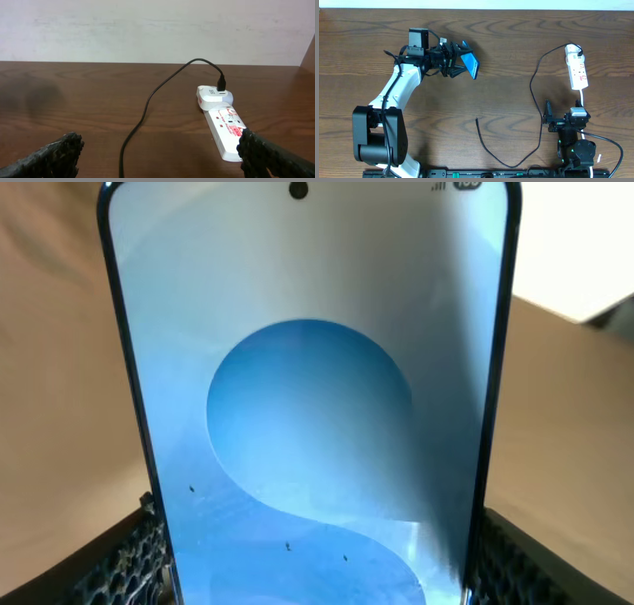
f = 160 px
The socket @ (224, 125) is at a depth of 291 millimeters.
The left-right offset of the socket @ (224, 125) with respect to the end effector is 124 millimeters to the right.
